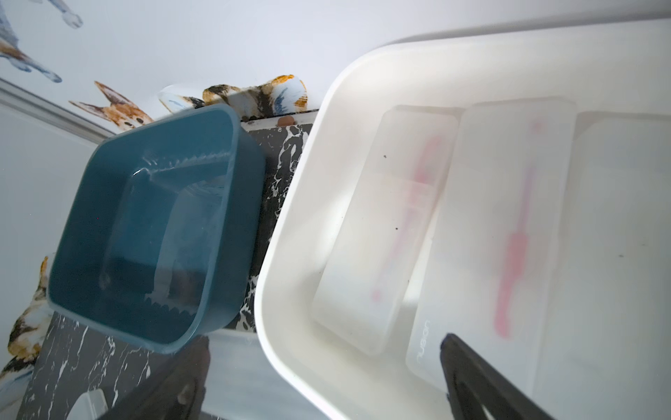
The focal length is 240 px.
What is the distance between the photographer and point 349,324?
0.637ft

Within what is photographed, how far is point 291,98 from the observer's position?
1.055ft

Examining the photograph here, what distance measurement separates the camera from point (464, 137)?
0.648 ft

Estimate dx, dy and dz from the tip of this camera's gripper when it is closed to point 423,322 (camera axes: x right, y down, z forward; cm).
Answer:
(7.4, 2.7, 8.3)

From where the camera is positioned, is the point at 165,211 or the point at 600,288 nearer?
the point at 600,288

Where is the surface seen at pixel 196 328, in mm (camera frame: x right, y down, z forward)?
(-111, 93, 202)

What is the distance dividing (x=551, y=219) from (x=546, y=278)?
1.47 inches

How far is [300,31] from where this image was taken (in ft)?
0.772

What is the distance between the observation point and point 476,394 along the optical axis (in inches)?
2.85

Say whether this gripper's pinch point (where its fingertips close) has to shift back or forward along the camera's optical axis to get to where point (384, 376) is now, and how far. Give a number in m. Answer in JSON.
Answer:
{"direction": "forward", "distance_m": 0.070}

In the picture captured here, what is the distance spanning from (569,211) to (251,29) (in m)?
0.315

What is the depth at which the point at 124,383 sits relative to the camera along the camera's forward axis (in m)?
0.331

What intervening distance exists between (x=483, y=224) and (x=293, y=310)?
162 mm

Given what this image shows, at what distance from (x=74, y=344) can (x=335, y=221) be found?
524 mm

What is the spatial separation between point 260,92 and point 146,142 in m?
0.192

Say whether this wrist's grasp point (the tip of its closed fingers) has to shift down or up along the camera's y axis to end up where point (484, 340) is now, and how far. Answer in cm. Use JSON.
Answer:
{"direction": "down", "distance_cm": 2.9}

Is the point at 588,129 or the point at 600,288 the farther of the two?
the point at 588,129

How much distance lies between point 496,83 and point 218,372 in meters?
0.359

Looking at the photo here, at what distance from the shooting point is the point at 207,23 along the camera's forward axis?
25.3 cm

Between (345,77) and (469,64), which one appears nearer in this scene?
(469,64)

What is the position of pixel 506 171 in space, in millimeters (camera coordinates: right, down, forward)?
(138, -29, 179)

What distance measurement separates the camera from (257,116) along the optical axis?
36.9cm

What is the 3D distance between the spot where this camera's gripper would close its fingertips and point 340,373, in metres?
0.083

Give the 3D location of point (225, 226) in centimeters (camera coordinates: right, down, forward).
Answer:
(-9.3, 1.2, 22.1)

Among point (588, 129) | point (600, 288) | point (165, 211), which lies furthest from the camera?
point (165, 211)

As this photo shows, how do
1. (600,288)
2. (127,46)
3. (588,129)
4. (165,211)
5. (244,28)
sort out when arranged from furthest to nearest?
1. (165,211)
2. (127,46)
3. (244,28)
4. (588,129)
5. (600,288)

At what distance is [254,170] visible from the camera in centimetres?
26.2
